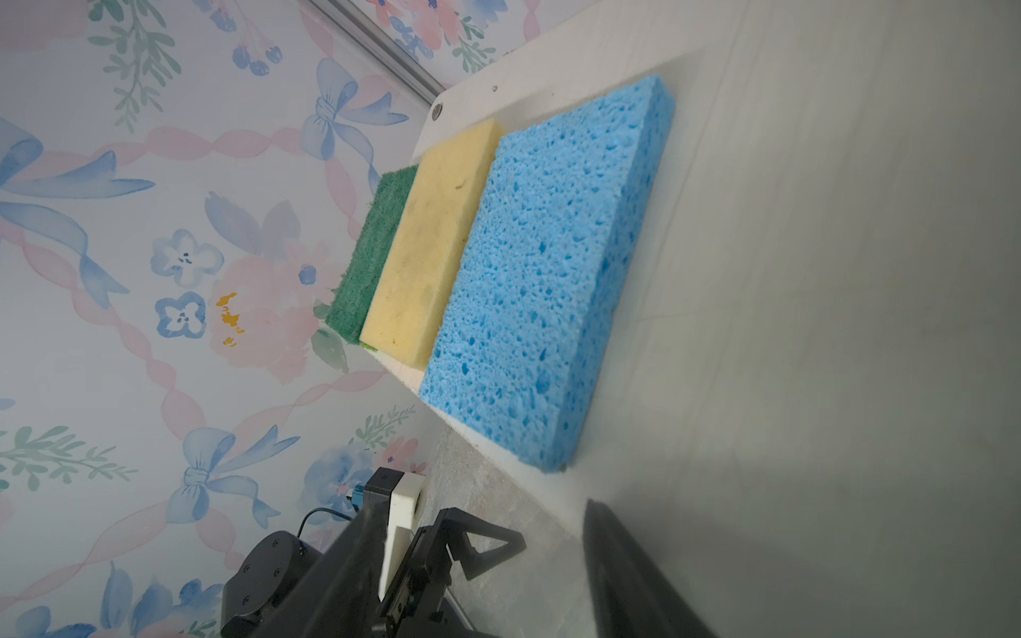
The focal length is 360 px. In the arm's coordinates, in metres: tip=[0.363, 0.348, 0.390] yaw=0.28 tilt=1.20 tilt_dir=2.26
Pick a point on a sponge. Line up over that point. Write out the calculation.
Sponge: at (512, 373)
Where the gripper would land: (541, 527)
Error right in the picture: about 0.005 m (measured parallel to the ground, though from here the point appears left of the landing spot)
Error up in the picture: about 0.042 m
Picture right, in the arm's axes = (cos(yaw), sin(yaw)) = (cos(0.28), sin(0.28)) = (0.961, 0.276)
Picture up, in the arm's axes = (-sin(yaw), cos(yaw)) = (-0.276, 0.961)
Move = error right * picture right + error up * picture up = 0.005 * (0.961, 0.276) + 0.042 * (-0.276, 0.961) = (-0.007, 0.042) m
New position = tip + move = (0.363, 0.348) + (-0.007, 0.042) = (0.356, 0.390) m
Length of the move = sqrt((-0.007)^2 + 0.042^2) = 0.043 m
Lined up before moving (within 0.02 m)? 0.043 >= 0.02, so no
